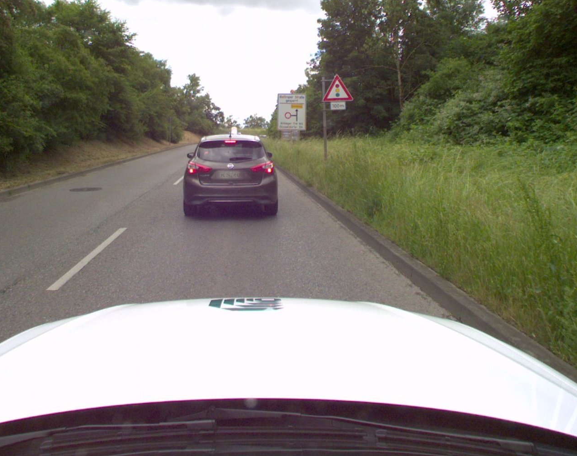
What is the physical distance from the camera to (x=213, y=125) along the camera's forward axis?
75.0m

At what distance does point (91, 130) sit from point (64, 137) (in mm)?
5978

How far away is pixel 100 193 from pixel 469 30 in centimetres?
3426

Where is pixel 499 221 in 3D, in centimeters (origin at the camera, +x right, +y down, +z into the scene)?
(170, -9, 390)

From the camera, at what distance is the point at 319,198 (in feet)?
32.2

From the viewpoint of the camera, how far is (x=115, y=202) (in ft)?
31.2

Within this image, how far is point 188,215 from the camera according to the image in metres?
8.31

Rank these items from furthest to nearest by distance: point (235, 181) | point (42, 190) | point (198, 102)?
point (198, 102)
point (42, 190)
point (235, 181)

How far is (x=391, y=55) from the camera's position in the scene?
32.2m

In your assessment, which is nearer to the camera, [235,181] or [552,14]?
[235,181]

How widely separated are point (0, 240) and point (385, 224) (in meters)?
5.52

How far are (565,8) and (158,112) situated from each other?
28107mm

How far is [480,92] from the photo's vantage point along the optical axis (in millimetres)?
16615

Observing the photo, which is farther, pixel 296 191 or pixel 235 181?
pixel 296 191

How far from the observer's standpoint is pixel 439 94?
24.5 m

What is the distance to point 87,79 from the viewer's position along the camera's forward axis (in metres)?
15.9

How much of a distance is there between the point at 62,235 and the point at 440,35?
31446mm

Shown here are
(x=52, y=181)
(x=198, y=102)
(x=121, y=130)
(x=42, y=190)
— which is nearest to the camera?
(x=42, y=190)

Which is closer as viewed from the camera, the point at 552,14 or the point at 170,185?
the point at 170,185

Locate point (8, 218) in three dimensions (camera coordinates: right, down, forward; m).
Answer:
(-5.12, -0.14, 7.67)

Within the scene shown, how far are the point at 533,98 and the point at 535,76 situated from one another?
3.73 ft

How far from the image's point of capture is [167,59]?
37821 mm

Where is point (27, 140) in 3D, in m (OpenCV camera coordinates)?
(-8.27, -2.63, 12.88)
